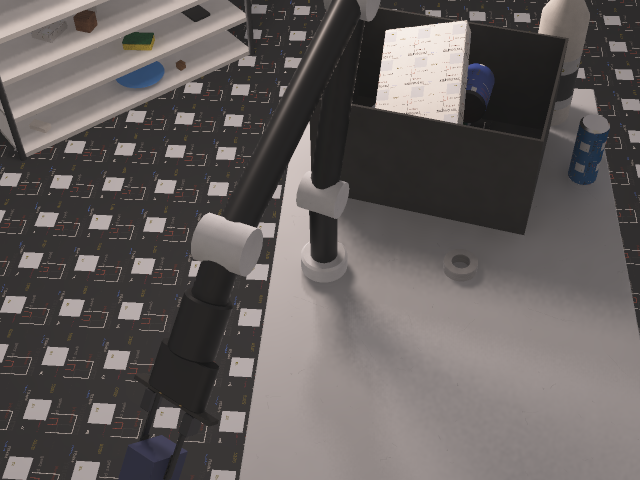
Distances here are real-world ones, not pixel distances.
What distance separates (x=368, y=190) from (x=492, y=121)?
1.125 feet

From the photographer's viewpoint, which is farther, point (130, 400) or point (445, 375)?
point (130, 400)

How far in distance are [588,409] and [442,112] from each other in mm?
552

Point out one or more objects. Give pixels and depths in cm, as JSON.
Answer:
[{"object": "book", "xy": [426, 71], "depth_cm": 168.4}]

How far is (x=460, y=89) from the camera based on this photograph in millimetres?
1641

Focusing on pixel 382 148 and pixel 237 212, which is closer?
pixel 237 212

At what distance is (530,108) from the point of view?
1.853m

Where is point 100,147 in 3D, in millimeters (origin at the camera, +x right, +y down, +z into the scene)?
(-705, -297, 3036)

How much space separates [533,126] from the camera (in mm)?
1882

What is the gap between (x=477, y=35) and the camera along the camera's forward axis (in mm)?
1773

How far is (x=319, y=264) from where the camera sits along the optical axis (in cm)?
160.2

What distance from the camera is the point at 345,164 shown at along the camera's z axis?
1.703m

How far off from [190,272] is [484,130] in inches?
51.55

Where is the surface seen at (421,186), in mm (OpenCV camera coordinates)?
(181, -95, 1683)

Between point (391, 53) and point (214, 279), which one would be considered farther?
point (391, 53)

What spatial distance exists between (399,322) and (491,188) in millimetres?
290

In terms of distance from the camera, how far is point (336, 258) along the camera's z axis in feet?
5.285

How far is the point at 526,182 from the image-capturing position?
160.0cm
